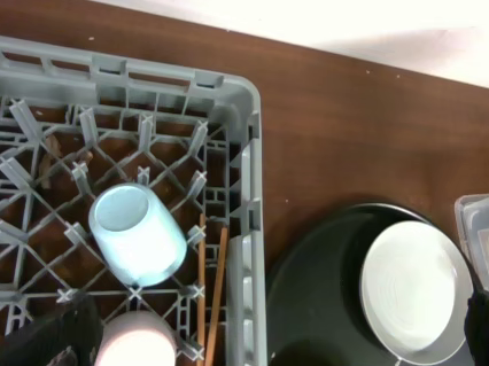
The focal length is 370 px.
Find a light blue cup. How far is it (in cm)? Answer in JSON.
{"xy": [136, 228], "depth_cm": 30.2}
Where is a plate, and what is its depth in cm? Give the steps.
Pixel: (416, 277)
Edge pixels: (404, 360), (426, 224)
Span in pixels = √((426 − 404)² + (360 − 224)²) = 138 px
Physical span ≈ 18.6 cm
Depth = focal length × physical span / span in pixels = 370 × 18.6 / 138 = 49.9 cm
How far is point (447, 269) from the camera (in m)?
0.543
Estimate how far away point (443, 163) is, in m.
0.622
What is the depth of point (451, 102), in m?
0.678
